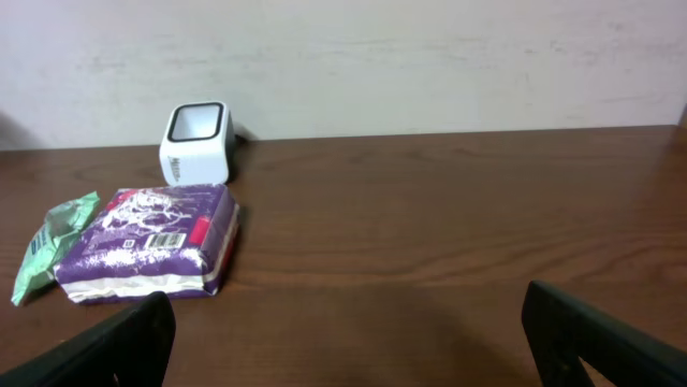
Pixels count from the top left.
Which image half, left or right, should the arm drop a lid in so it shares a side with the purple packet @ (154, 246)?
1) left
2) right
Answer: 1)
Seen from the wrist camera, should the robot steer its gripper left or right to retreat from the purple packet @ (154, 246)?
1) right
2) left
Answer: 1)
If the mint-green packet @ (70, 216) slid a bit rightward in the camera's view, would the room between it and the gripper become smaller or larger?
1) smaller
2) larger
Answer: 1)
With x increasing rightward, is the step dx from the mint-green packet @ (70, 216) to the image centre positive?
1) yes
2) no
Answer: 1)
